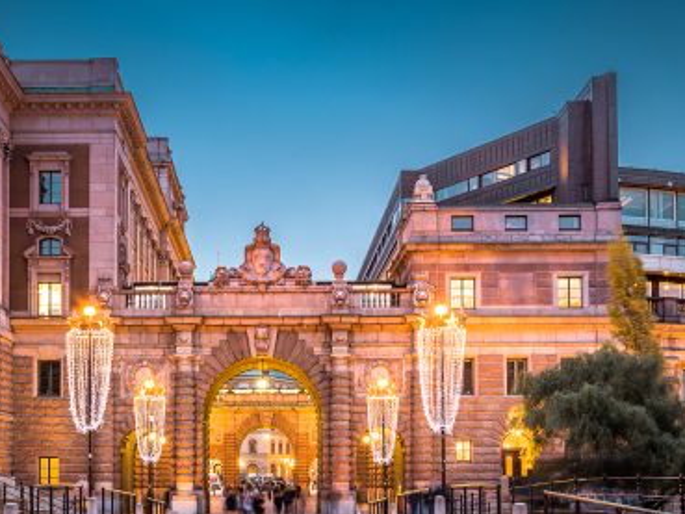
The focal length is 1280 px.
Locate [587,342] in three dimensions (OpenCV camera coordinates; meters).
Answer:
(11.01, 3.85, 58.29)

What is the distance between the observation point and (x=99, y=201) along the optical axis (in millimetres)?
58387

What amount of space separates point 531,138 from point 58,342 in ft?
114

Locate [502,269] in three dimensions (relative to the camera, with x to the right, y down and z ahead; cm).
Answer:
(722, 60, 5854)

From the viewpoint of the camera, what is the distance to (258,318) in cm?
5656

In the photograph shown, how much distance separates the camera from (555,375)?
4992 centimetres

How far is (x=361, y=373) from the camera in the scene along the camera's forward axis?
187 ft

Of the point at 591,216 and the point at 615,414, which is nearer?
the point at 615,414

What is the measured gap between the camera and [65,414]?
185 ft

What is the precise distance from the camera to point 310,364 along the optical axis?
188 ft

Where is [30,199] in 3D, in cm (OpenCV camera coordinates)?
(-1426, -264, 5793)

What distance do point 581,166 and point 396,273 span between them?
13.0m

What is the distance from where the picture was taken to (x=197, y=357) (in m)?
56.5

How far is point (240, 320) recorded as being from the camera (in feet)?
185

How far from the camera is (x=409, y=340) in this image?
57237mm

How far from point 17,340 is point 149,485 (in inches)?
355

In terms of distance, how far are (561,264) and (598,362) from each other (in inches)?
421

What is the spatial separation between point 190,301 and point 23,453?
396 inches

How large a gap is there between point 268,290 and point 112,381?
806 centimetres

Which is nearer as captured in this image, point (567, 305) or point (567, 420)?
point (567, 420)

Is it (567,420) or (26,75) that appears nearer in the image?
(567,420)
